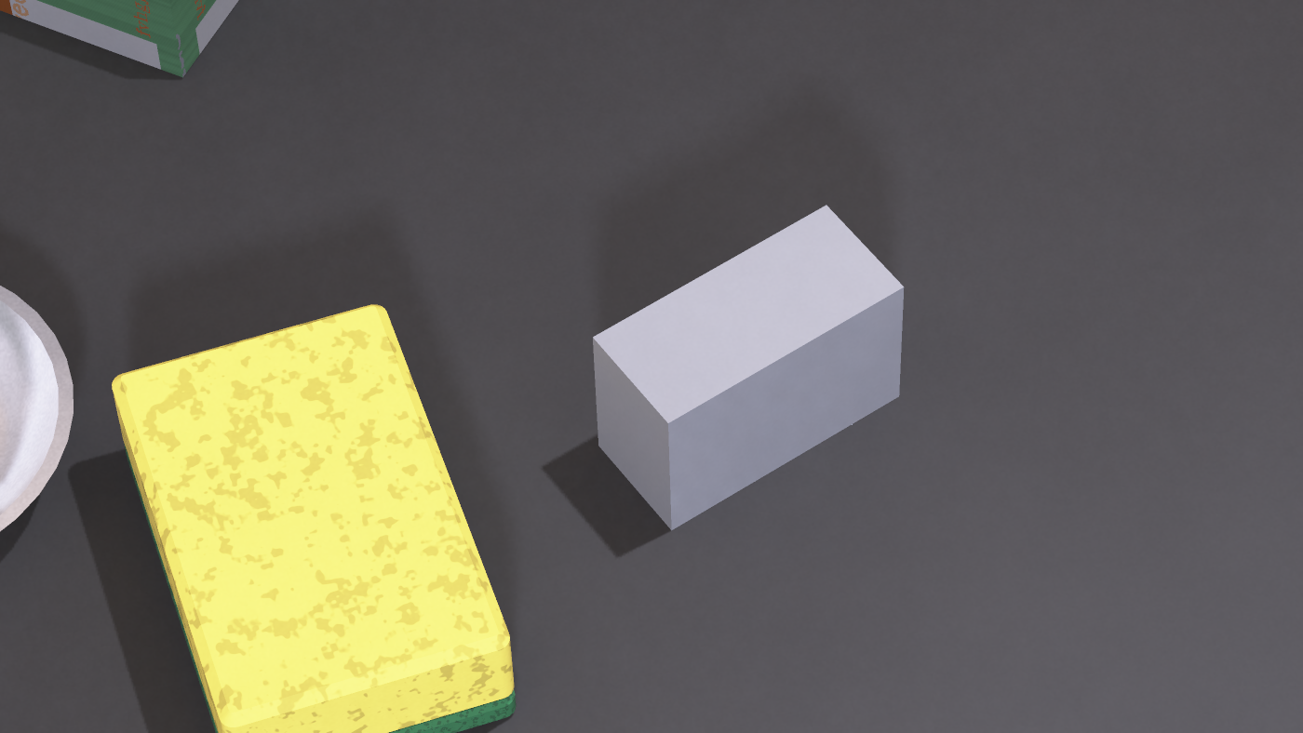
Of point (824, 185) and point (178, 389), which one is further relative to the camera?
point (824, 185)

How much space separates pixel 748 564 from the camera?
2.672 feet

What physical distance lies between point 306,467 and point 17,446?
0.223 ft

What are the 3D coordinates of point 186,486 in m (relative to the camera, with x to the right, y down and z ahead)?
(-0.089, 0.023, 0.796)

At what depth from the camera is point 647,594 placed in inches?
31.92

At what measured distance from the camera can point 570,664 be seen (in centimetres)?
80.1

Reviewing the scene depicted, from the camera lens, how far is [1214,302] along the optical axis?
2.791 ft

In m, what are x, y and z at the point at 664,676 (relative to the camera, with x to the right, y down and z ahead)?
(0.002, 0.060, 0.799)

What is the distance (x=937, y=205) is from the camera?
86.8 centimetres

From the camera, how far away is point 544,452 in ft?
2.73

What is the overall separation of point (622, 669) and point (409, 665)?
0.162 ft

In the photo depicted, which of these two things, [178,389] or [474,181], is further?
[474,181]

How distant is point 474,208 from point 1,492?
119 millimetres

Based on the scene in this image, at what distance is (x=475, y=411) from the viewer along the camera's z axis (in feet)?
2.75

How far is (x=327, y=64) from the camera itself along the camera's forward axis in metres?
0.90

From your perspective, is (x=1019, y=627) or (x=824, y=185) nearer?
(x=1019, y=627)

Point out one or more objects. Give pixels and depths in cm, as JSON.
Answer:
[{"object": "block", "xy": [748, 366], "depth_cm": 79.9}]

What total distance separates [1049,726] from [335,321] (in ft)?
0.53
